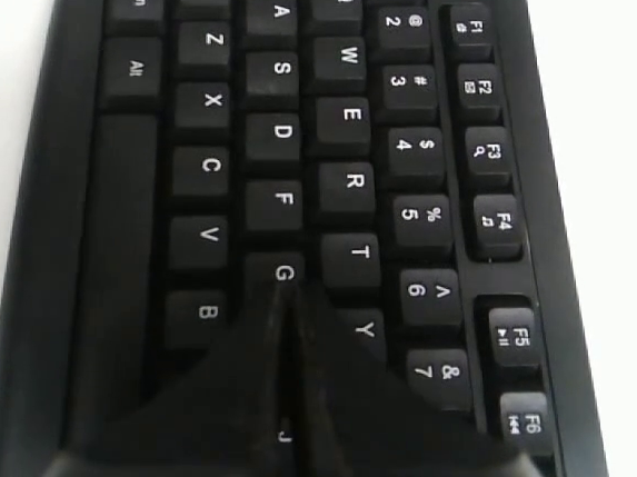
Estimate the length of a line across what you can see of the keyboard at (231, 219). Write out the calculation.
True span: about 14.2 cm
Edge pixels: (16, 219), (561, 219)
Span in the image = 561 - 16 = 545 px
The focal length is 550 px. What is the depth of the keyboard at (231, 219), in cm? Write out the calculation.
Distance from the camera = focal length * true span / span in the image = 550 * 14.2 / 545 = 14.3 cm
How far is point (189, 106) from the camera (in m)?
0.15
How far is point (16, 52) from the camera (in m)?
0.17
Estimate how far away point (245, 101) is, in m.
0.15
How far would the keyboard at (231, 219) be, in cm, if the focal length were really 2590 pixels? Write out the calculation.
Distance from the camera = focal length * true span / span in the image = 2590 * 14.2 / 545 = 67.5 cm
